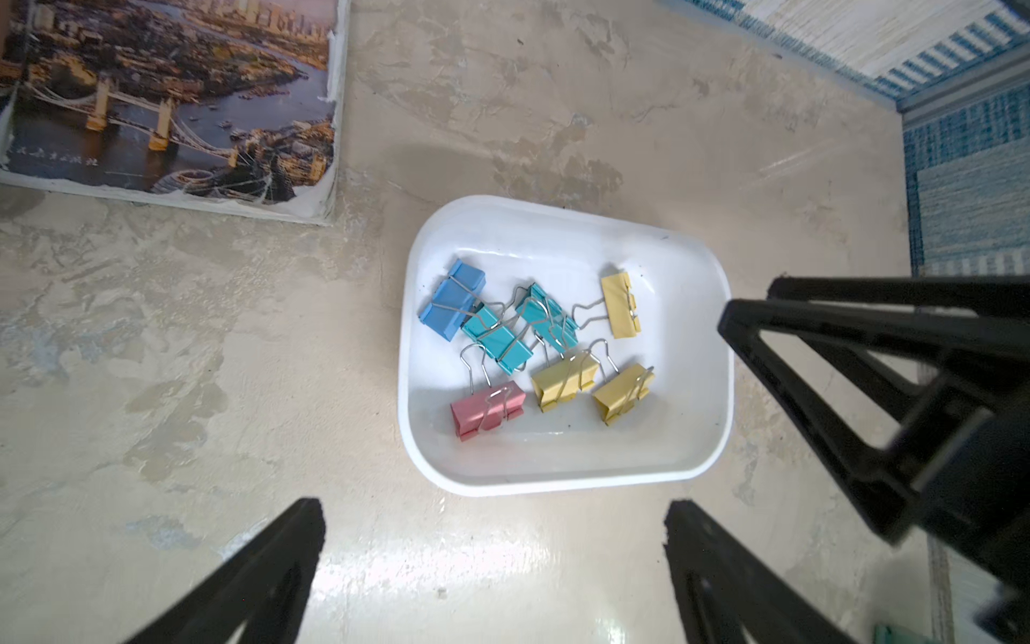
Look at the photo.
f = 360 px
Operator: If the yellow clip at (617, 396) were spun around to face directly away from the blue binder clip at (456, 296), which side of the picture would it be facing, left or right?
Robot: Right
Operator: To start with the rightmost of the two items in the image, which should the arm pick up, the blue binder clip at (456, 296) or the yellow clip at (617, 396)?
Robot: The yellow clip
Operator: Reading the picture downward from its upper edge, which comes last, the yellow clip at (617, 396) or the blue binder clip at (456, 296)?
Robot: The yellow clip
